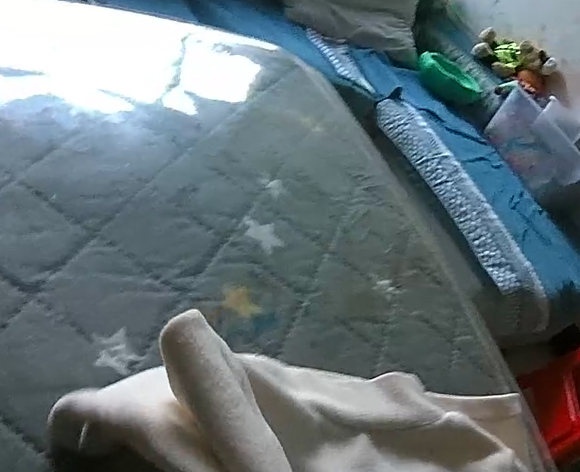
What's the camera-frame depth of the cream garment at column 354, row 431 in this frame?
It's about 7.6 inches away.
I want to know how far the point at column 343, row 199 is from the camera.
Roughly 15.4 inches.
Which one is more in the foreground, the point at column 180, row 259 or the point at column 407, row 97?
Going with the point at column 180, row 259.
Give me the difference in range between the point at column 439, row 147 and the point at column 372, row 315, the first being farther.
Around 47.7 inches deeper.
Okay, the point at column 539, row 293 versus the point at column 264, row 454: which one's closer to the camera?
Going with the point at column 264, row 454.
